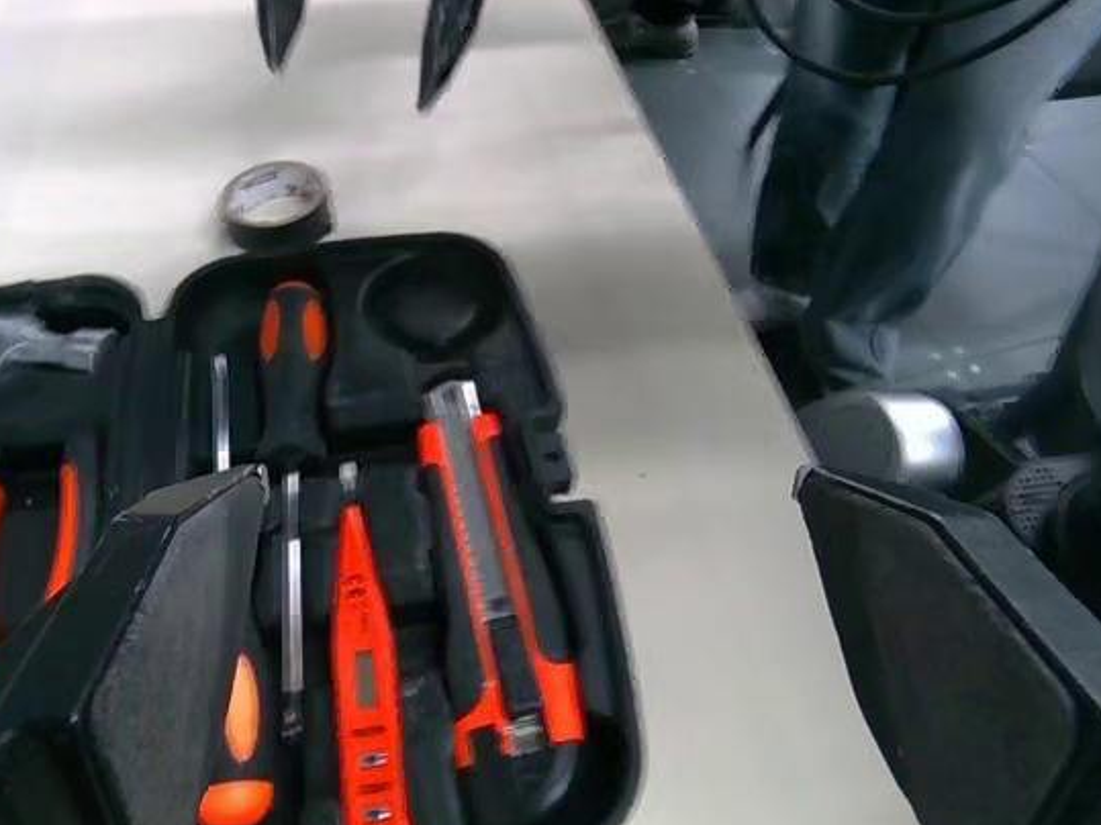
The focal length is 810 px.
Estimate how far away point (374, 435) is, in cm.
28.7
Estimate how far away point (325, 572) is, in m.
0.254
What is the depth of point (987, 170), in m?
0.965
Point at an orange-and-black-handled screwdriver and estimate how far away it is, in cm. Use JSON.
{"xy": [362, 646], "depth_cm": 23.6}
